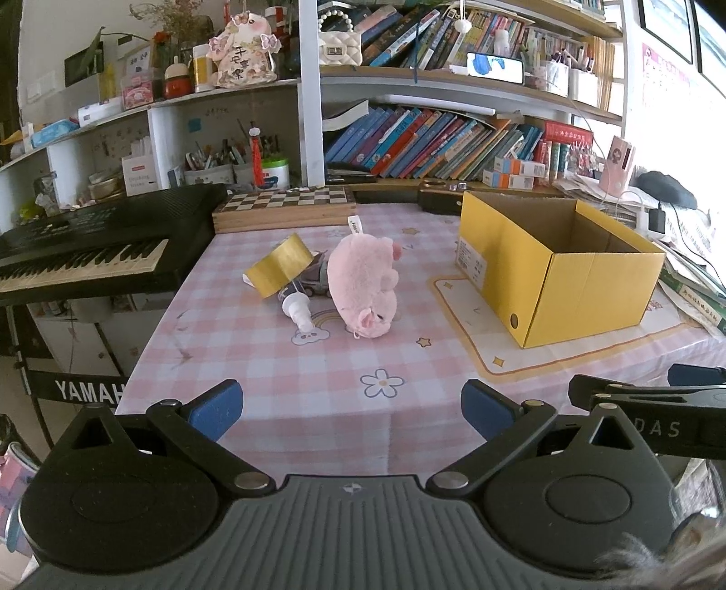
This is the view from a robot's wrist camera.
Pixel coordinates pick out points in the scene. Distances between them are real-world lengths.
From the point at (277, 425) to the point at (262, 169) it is 690 mm.
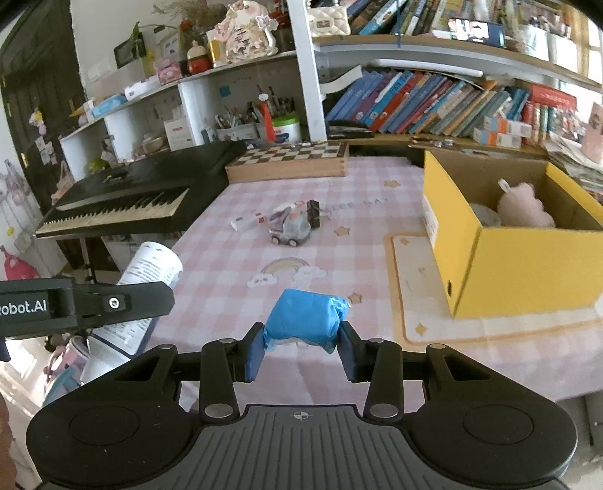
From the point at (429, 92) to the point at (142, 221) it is 833 mm.
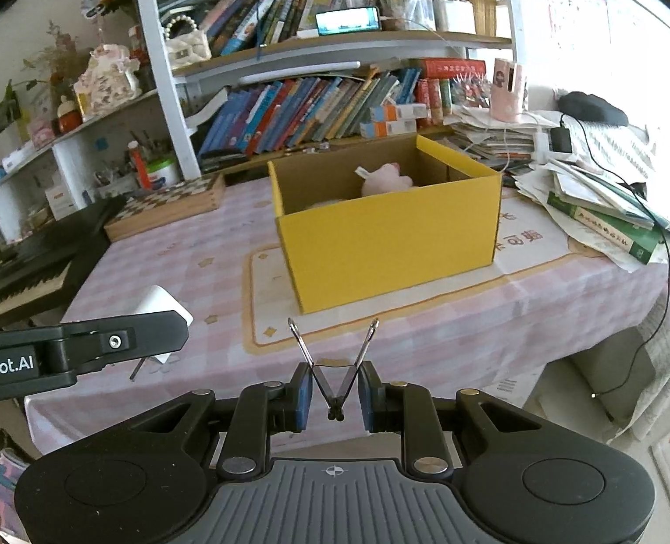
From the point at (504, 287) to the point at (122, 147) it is 1169 mm.
